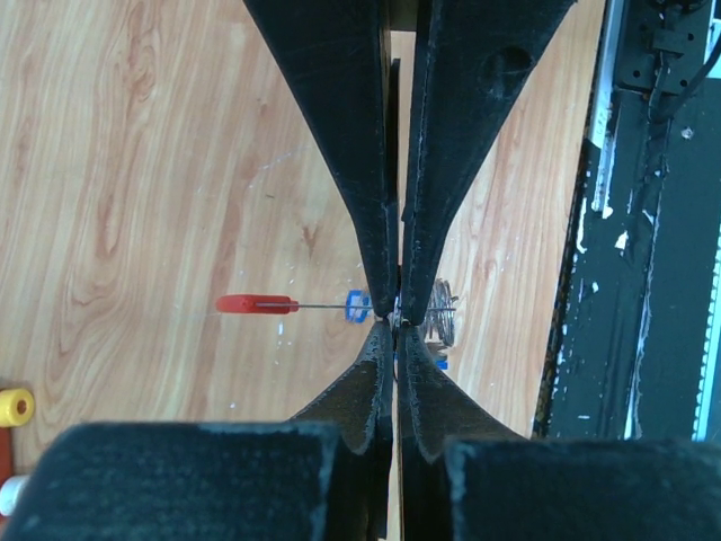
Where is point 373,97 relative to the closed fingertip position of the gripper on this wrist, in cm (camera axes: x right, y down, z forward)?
(-0.9, -4.8, -6.6)

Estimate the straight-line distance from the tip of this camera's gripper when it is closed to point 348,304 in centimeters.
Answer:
24.0

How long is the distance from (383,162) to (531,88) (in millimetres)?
353

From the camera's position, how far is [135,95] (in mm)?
408

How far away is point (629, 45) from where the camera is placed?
387mm

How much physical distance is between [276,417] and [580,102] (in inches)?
14.03

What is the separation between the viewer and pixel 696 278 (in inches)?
14.77

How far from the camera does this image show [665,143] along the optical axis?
38.2 cm

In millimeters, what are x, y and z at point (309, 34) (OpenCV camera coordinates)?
(-8, -35, 74)

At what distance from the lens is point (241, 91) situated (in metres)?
0.404

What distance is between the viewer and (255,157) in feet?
1.313

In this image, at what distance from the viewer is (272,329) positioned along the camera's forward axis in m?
0.392

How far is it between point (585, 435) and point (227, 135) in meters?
0.375

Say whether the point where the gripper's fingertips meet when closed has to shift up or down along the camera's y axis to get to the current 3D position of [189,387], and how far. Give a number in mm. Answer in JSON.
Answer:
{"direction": "down", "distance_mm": 73}

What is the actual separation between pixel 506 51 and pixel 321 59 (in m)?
0.029

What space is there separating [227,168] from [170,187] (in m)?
0.047

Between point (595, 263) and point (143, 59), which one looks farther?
point (143, 59)

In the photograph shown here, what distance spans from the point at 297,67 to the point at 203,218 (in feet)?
1.114

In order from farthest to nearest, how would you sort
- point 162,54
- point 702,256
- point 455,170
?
1. point 162,54
2. point 702,256
3. point 455,170

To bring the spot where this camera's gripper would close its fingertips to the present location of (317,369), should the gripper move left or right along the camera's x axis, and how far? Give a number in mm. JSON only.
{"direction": "left", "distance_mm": 45}

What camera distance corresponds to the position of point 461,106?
0.270ft

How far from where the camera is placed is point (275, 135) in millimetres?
401

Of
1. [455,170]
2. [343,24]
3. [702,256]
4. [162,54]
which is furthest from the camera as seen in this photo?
[162,54]

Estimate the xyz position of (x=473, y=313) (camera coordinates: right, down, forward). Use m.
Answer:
(0.091, 0.035, 0.385)

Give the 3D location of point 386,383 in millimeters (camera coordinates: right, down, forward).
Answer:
(5, 22, 96)

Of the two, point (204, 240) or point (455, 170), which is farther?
point (204, 240)

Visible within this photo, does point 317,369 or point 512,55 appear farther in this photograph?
point 317,369
